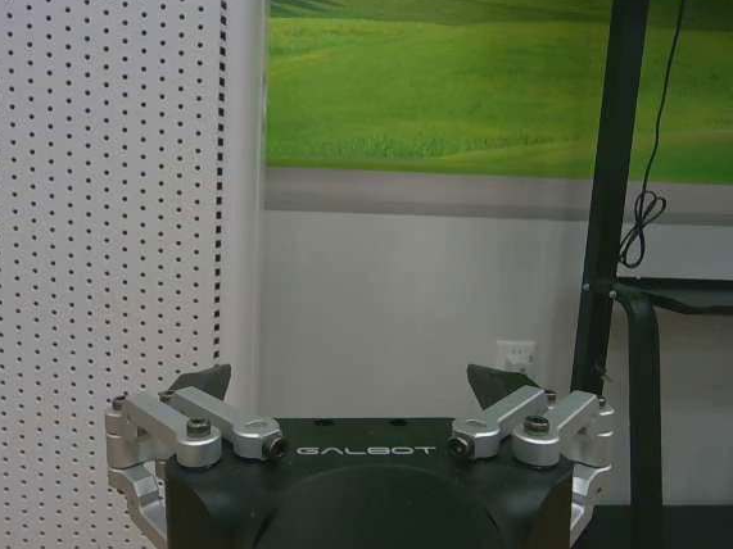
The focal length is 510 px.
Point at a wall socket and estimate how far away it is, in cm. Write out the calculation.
Position in the image: (515, 354)
Opposite edges: (497, 359), (535, 359)
Apparent span = 535 - 497 = 38 px
True span: about 8.2 cm
Distance from the camera = focal length * true span / apparent span = 510 * 8.2 / 38 = 110.1 cm
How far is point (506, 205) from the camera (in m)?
1.03
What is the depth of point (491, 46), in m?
0.99
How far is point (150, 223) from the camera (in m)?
0.48
